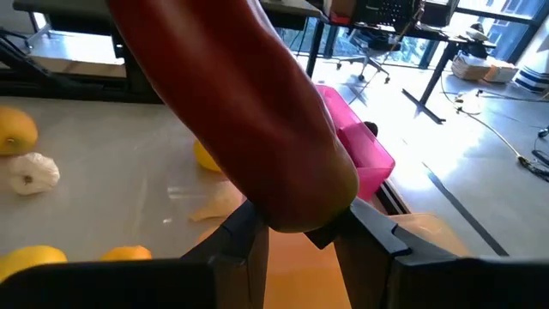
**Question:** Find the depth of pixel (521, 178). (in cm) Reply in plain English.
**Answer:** Pixel (521, 178) sits about 217.0 cm away.

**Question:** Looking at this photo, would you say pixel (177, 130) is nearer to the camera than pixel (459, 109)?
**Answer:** yep

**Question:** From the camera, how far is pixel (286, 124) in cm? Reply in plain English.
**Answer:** It's 7.7 cm away.

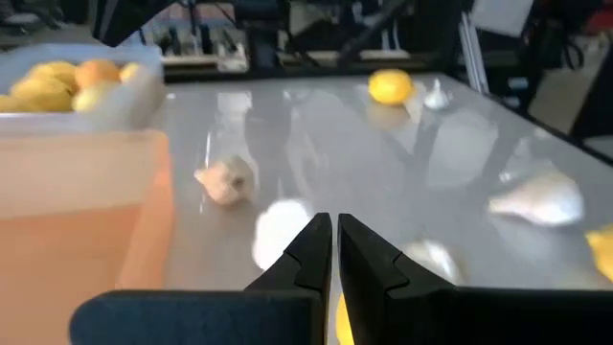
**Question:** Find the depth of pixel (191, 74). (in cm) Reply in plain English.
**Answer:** Pixel (191, 74) sits about 52.4 cm away.

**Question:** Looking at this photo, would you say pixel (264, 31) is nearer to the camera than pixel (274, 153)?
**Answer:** nope

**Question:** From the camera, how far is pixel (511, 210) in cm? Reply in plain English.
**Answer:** It's 26.3 cm away.

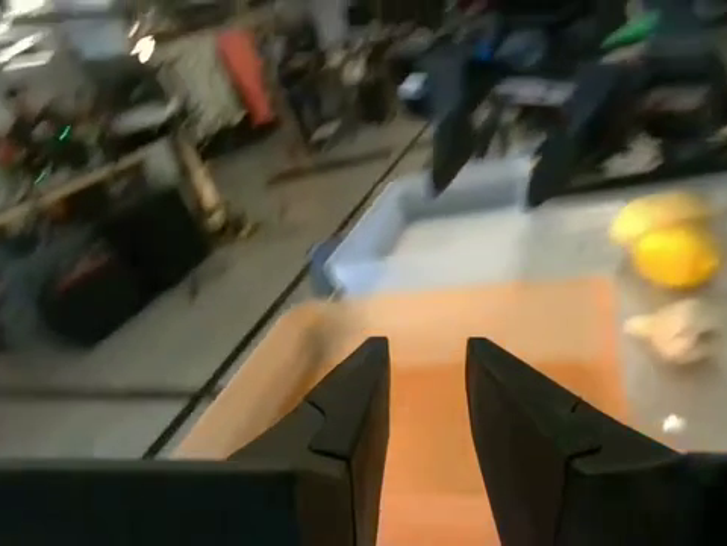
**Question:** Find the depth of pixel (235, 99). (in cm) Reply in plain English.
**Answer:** Pixel (235, 99) sits about 500.0 cm away.

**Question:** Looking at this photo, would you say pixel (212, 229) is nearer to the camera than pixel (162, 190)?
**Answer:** nope

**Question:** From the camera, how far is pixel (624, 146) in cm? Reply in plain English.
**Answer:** It's 25.6 cm away.

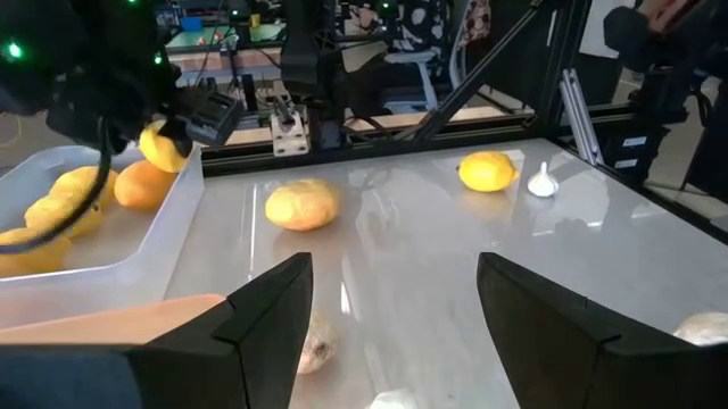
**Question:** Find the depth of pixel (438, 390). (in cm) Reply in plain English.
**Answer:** Pixel (438, 390) sits about 24.4 cm away.

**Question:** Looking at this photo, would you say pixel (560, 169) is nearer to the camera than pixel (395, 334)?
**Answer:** nope

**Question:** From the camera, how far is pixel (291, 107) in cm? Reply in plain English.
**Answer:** It's 65.6 cm away.

